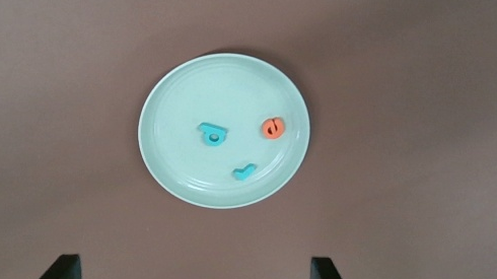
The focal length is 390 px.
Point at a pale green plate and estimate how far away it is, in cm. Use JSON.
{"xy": [233, 91], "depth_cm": 45.4}
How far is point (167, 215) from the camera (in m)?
0.528
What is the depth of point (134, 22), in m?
0.420
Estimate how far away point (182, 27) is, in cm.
42.4
